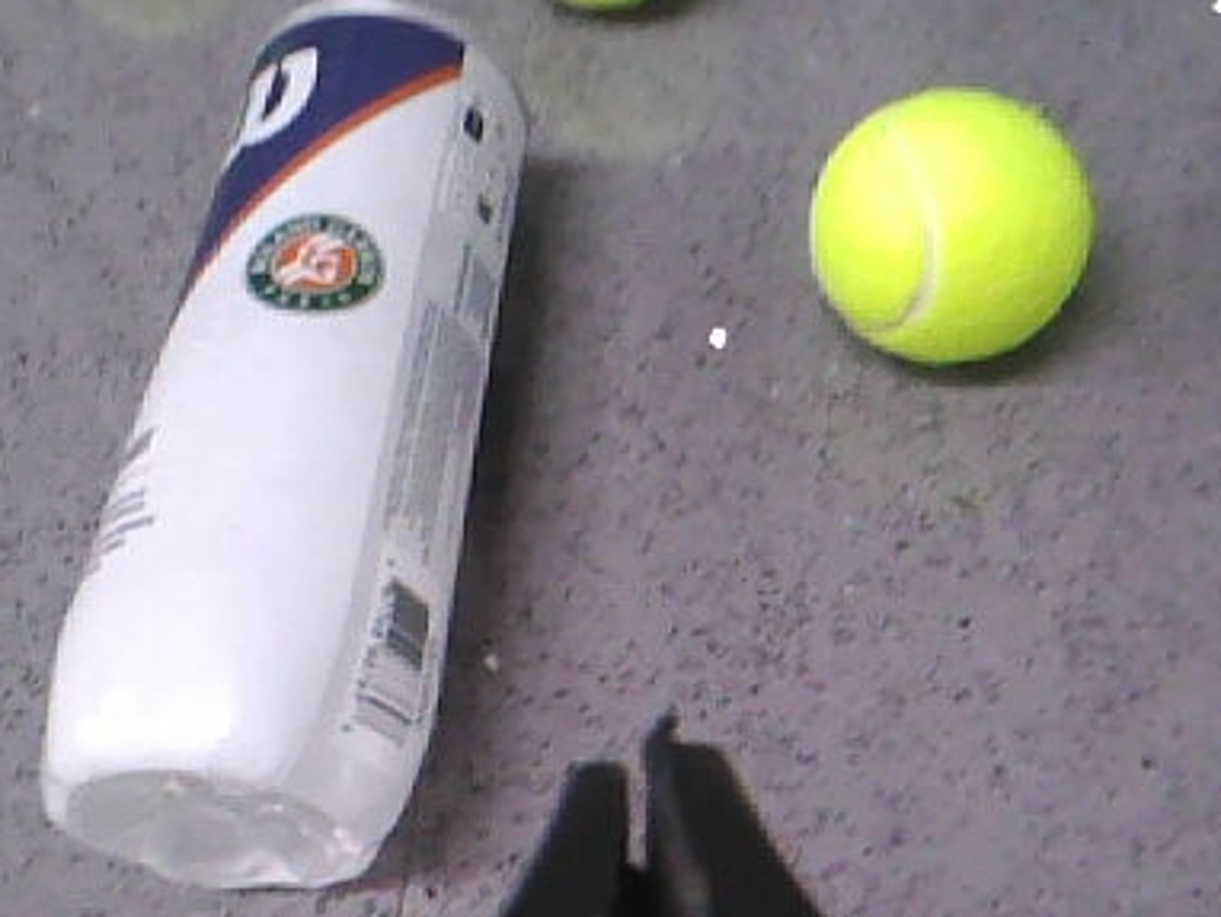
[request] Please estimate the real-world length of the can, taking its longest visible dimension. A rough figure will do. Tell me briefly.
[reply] 8 in, roughly.
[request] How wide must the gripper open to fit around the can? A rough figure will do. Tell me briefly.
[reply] Probably around 3 in.
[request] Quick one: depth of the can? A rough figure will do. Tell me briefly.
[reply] Maybe 11 in.
